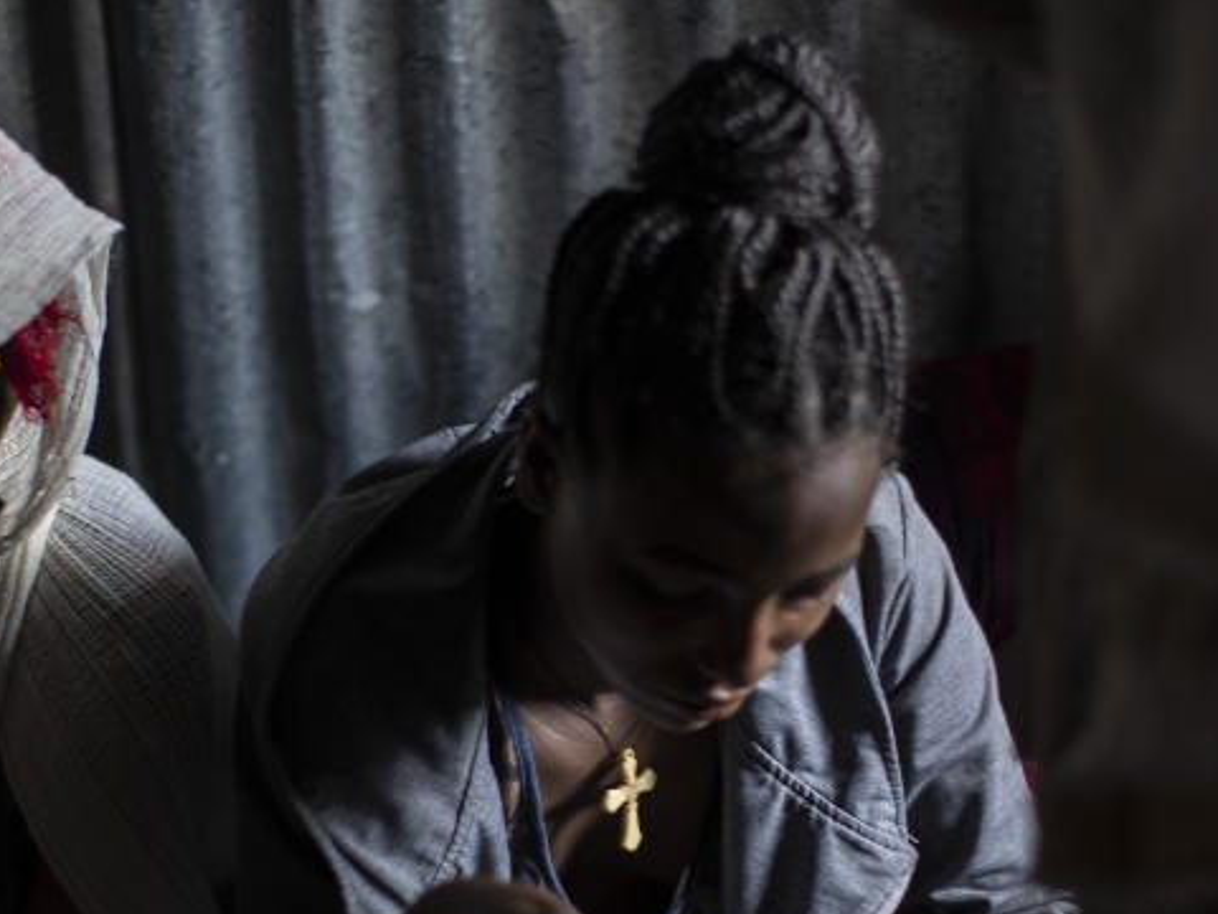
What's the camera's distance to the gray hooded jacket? The gray hooded jacket has a depth from the camera of 1.52 m.
